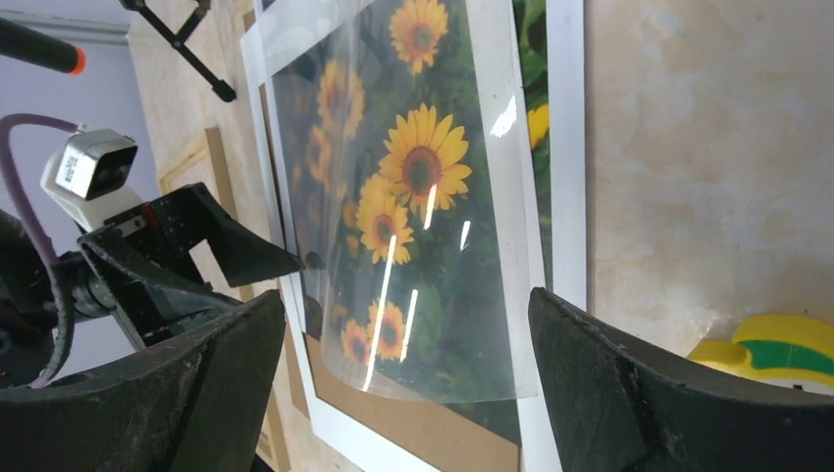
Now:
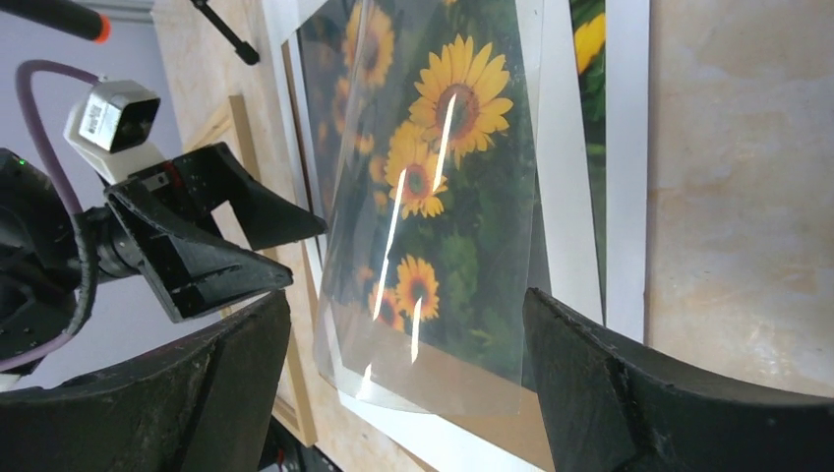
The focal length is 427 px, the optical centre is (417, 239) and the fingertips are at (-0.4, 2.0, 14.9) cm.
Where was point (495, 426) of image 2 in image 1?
[459, 460]
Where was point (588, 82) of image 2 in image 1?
[536, 160]
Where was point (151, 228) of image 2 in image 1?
[124, 275]
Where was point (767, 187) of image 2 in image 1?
[682, 267]
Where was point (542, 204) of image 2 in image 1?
[501, 264]
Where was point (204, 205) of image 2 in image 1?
[180, 245]
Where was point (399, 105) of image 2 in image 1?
[370, 159]
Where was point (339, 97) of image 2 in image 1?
[313, 144]
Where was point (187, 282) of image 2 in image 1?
[159, 326]
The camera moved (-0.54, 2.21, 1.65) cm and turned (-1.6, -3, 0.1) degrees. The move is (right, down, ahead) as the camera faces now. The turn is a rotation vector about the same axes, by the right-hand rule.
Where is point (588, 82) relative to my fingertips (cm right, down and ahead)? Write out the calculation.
In image 1: (536, 160)
Lens distortion: small
Without the rotation = (536, 160) rotated by (1.6, 3, -0.1) degrees = (561, 146)
Disparity in y = 146 - 82 = 64 px
Pixels from centre = 146 - 239 = -93 px
Depth = (focal length × move down - pixels from centre × move ahead) / disparity = (427 × 2.21 - (-93) × 1.65) / 64 = (943.67 - (-153.45)) / 64 = 1097.12 / 64 = 17.1 cm
Right of the camera = (x - centre x) × depth / focal length = (588 - 417) × 17.1 / 427 = 6.8 cm
Down from the camera = (y - centre y) × depth / focal length = (82 - 239) × 17.1 / 427 = -6.3 cm
Offset = (right, down, depth) - fingertips = (6.8, -6.3, 17.1) - (-0.4, 2.0, 14.9) = (7.2, -8.3, 2.2) cm
Is that point where the fingertips would close? no
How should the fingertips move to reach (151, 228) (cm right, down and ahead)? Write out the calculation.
In image 1: (124, 275)
Lens distortion: small
Without the rotation = (124, 275) rotated by (1.6, 3, -0.1) degrees = (156, 262)
Disparity in y = 262 - 228 = 34 px
Pixels from centre = 262 - 239 = 23 px
Depth = (focal length × move down - pixels from centre × move ahead) / disparity = (427 × 2.21 - 23 × 1.65) / 34 = (943.67 - 37.95) / 34 = 905.72 / 34 = 26.6 cm
Right of the camera = (x - centre x) × depth / focal length = (151 - 417) × 26.6 / 427 = -16.6 cm
Down from the camera = (y - centre y) × depth / focal length = (228 - 239) × 26.6 / 427 = -0.7 cm
Offset = (right, down, depth) - fingertips = (-16.6, -0.7, 26.6) - (-0.4, 2.0, 14.9) = (-16.2, -2.7, 11.7) cm
Is that point where the fingertips would close? no
